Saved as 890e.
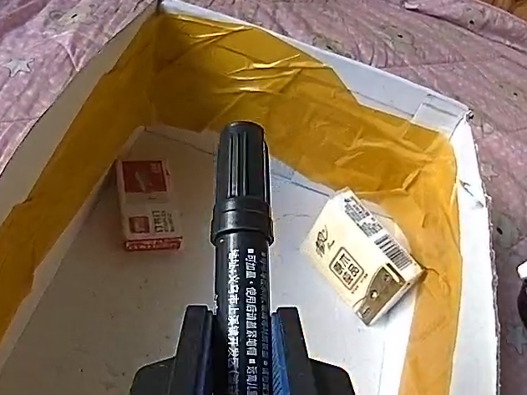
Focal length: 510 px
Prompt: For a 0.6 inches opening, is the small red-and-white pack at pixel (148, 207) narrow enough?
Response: no

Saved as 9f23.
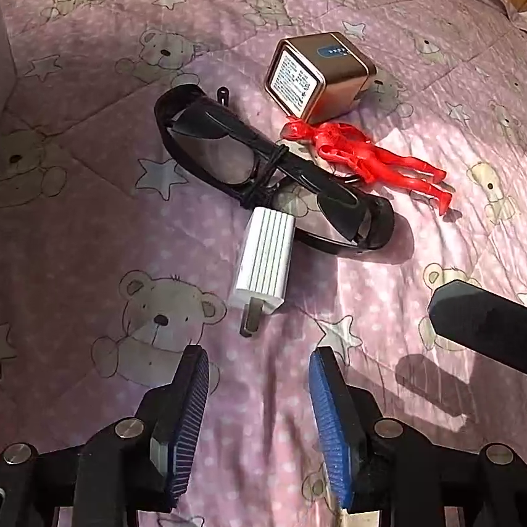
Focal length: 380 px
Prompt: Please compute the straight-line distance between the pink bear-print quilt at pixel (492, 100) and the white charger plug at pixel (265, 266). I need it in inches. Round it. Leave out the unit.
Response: 14

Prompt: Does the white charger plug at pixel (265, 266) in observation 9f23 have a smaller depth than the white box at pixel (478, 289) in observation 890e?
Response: yes

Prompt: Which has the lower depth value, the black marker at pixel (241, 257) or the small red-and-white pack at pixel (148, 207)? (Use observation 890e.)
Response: black marker

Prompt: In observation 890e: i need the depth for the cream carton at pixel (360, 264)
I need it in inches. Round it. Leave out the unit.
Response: 12

